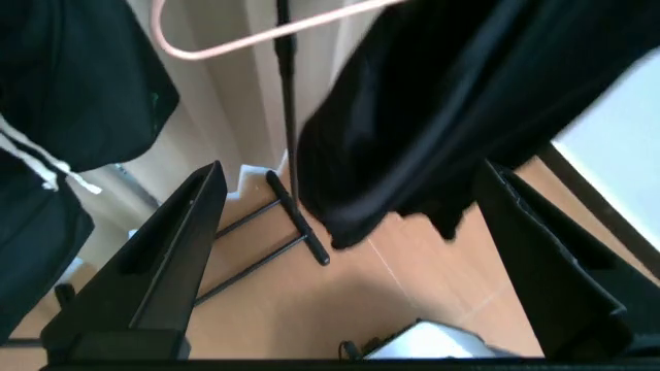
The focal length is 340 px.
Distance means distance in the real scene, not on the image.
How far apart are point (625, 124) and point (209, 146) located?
1.292 m

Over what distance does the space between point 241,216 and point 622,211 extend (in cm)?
137.4

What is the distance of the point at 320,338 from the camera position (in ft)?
3.455

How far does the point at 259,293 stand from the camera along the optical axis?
3.609 feet

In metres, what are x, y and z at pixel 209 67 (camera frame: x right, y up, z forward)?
(-0.273, 0.274, 0.782)

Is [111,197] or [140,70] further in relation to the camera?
[111,197]

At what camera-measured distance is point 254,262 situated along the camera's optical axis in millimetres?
1141

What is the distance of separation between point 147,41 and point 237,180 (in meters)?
0.715

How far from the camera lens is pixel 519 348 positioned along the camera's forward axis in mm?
1084

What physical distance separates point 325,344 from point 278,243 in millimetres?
359

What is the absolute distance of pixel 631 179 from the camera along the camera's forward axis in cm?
114.2

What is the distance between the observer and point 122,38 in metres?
0.494

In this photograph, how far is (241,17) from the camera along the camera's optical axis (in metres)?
0.637

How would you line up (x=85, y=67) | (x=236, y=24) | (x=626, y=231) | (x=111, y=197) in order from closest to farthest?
(x=85, y=67) < (x=236, y=24) < (x=111, y=197) < (x=626, y=231)

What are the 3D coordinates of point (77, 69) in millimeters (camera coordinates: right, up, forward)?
(-336, 156, 451)

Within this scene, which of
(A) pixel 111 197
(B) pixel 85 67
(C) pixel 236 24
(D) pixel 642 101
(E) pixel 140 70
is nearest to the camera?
(B) pixel 85 67

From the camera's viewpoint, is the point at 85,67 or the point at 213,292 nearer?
the point at 85,67

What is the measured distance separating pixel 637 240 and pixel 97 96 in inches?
64.47

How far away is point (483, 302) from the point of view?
113.2cm

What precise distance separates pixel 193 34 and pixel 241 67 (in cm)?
11.6

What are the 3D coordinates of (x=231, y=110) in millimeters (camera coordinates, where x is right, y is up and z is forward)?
(-264, 205, 927)

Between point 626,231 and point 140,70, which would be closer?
point 140,70

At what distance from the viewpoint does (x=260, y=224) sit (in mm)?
1200
